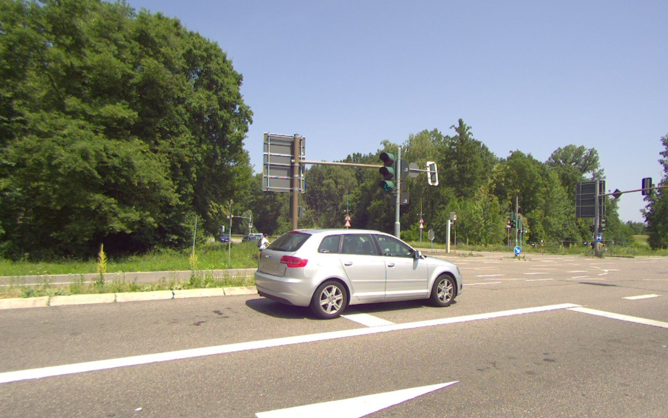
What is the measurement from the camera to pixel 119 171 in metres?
20.2

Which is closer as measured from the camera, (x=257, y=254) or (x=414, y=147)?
(x=257, y=254)

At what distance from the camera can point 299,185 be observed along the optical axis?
21.7m

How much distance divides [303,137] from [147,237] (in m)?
12.4

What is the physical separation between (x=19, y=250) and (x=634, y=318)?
83.6 ft

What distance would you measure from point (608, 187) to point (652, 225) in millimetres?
59291

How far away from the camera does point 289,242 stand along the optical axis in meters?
6.18

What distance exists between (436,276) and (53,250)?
2247 cm

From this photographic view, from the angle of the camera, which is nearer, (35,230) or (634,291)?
(634,291)

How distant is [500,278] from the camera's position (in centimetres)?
1260

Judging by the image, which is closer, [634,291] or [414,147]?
[634,291]

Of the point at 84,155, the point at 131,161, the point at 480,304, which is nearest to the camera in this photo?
the point at 480,304

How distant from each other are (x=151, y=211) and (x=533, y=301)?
21416 mm

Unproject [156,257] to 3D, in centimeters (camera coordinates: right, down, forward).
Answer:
(-900, 237, 2015)

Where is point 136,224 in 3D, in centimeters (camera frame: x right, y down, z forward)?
(-1227, 94, 2470)

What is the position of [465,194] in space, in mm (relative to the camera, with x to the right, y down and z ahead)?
(22802, -2296, 71735)

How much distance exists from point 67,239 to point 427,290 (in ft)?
73.6

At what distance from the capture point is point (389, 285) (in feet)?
23.6

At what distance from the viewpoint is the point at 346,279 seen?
6621mm

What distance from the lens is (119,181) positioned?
66.2 ft

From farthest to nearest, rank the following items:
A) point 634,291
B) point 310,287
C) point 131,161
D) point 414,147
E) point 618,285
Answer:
point 414,147 → point 131,161 → point 618,285 → point 634,291 → point 310,287

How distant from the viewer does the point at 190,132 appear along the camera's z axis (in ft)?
85.3

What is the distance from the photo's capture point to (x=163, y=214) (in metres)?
26.1
